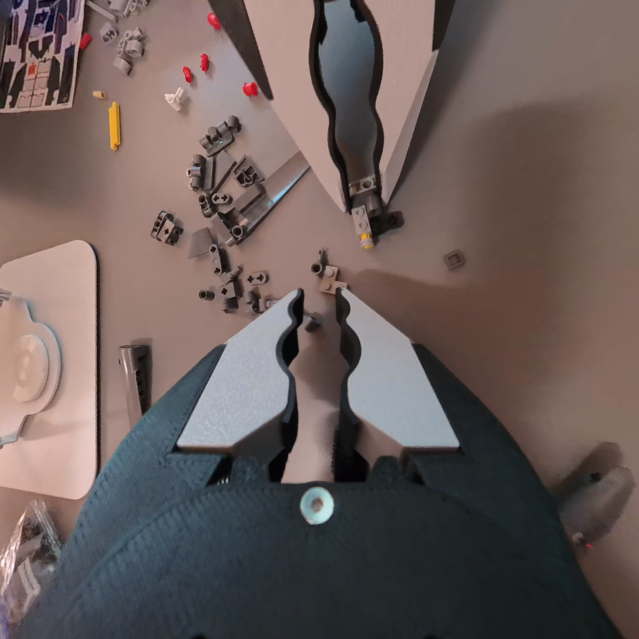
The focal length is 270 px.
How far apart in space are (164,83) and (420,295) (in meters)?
0.274

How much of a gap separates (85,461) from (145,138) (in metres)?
0.278

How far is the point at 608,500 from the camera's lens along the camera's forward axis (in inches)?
4.16

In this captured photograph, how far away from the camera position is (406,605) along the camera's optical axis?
39mm

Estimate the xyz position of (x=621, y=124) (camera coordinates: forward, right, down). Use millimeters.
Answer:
(122, 137, -89)

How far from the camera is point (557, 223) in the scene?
0.420ft

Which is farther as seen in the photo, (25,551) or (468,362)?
(25,551)

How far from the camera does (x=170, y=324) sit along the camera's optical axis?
0.680 ft

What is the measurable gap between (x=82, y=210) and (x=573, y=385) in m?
0.388

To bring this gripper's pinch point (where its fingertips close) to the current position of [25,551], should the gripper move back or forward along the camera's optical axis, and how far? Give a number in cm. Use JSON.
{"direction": "forward", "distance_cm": 7.1}

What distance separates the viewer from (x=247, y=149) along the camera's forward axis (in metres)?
0.193

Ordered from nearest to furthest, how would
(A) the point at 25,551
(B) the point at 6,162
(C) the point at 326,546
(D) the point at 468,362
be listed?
(C) the point at 326,546
(D) the point at 468,362
(A) the point at 25,551
(B) the point at 6,162

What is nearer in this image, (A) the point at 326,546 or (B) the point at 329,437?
(A) the point at 326,546

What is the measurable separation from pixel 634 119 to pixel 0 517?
0.561 meters

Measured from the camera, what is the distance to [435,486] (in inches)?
2.18

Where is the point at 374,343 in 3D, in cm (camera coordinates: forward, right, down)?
(9.5, 1.9, 0.8)

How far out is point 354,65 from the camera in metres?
0.169

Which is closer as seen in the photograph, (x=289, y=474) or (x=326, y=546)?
(x=326, y=546)

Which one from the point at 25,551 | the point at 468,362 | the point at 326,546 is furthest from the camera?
the point at 25,551

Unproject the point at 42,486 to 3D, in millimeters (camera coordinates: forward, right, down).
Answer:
(242, -250, 151)

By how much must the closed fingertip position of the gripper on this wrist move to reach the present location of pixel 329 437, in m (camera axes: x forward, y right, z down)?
(0.007, 0.006, 0.085)

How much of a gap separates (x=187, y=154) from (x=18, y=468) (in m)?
0.331

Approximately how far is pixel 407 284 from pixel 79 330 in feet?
0.916

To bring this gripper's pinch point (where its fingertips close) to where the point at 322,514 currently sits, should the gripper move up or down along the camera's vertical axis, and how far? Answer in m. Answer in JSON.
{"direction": "down", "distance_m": 0.053}

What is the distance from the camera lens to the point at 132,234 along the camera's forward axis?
0.748ft

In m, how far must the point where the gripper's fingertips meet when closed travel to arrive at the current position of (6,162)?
0.423

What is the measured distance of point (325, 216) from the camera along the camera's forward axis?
0.169 meters
